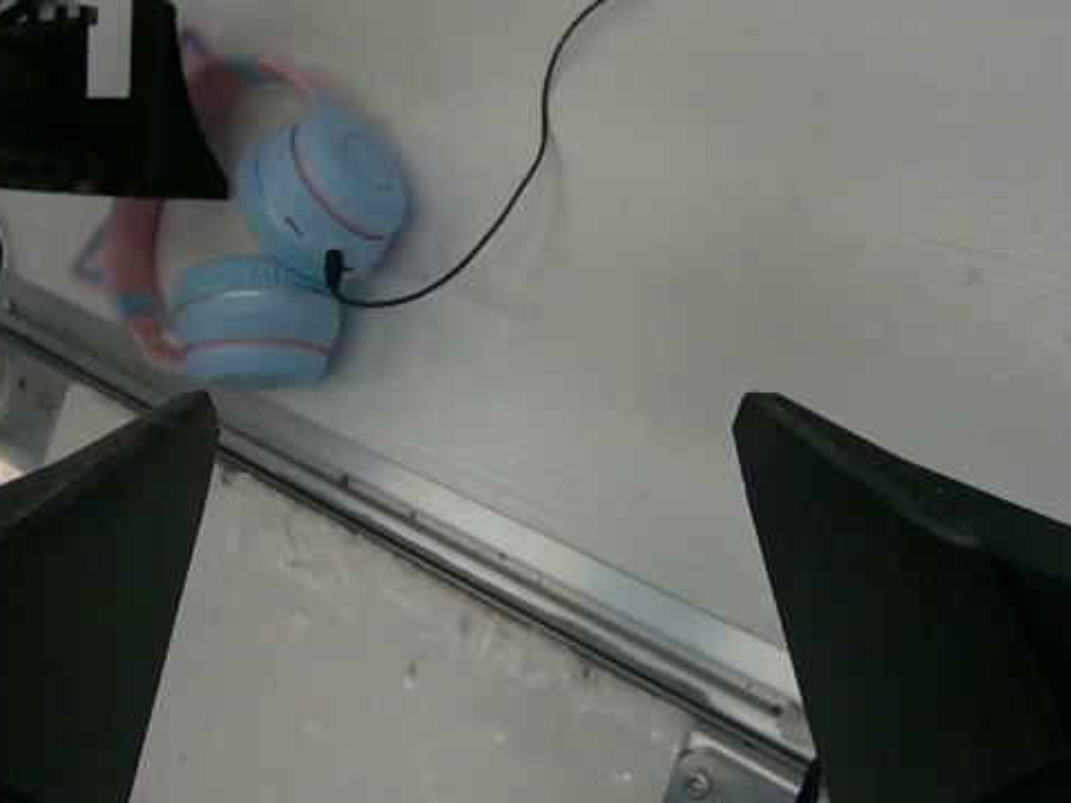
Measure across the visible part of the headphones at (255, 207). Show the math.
Real size ≈ 15.6 cm
Edge pixels: (180, 370), (313, 85)
Size in pixels = √((313 − 180)² + (370 − 85)²) = 315 px
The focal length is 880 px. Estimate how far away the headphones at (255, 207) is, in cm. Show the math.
Distance from the camera = focal length × real size / size in pixels = 880 × 15.6 / 315 = 43.6 cm
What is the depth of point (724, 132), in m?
0.384
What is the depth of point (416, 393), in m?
0.432
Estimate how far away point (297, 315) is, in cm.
40.9
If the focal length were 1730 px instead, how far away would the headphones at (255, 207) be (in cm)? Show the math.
Distance from the camera = focal length × real size / size in pixels = 1730 × 15.6 / 315 = 85.7 cm
